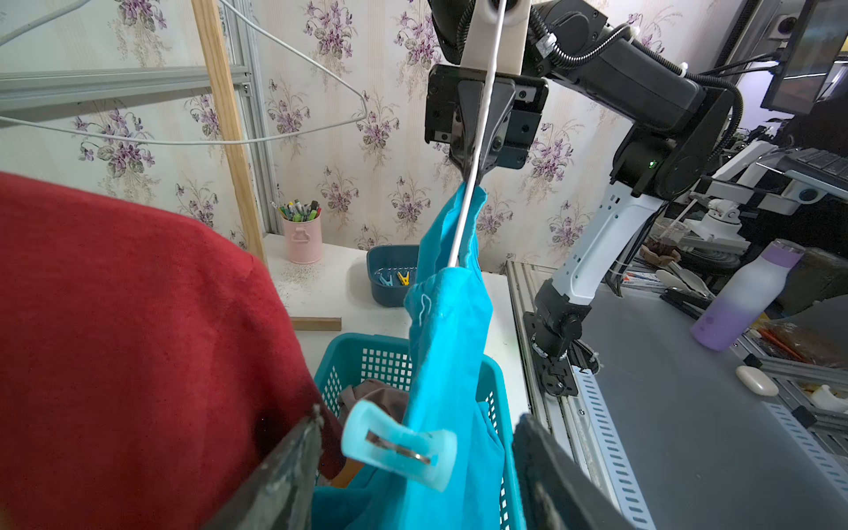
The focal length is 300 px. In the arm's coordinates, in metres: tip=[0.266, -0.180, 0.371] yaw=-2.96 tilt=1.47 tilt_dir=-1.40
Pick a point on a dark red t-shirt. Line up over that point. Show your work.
Dark red t-shirt: at (154, 372)
Where the gripper would land: below the picture
Error right in the picture ≈ -0.107 m
Error up in the picture ≈ 0.027 m
Picture right, in the arm's axes = (cos(yaw), sin(yaw)) = (cos(-2.96), sin(-2.96)) = (-0.984, -0.181)
Picture up, in the arm's axes = (-sin(yaw), cos(yaw)) = (0.181, -0.984)
Move = error right × picture right + error up × picture up = -0.107 × (-0.984, -0.181) + 0.027 × (0.181, -0.984) = (0.110, -0.007) m
Goal = tip + move = (0.266, -0.180) + (0.110, -0.007) = (0.376, -0.187) m
Length of the move = √(0.110² + (-0.007)²) = 0.110 m
Lined up to begin with (within 0.02 m)? 0.110 ≥ 0.02, so no
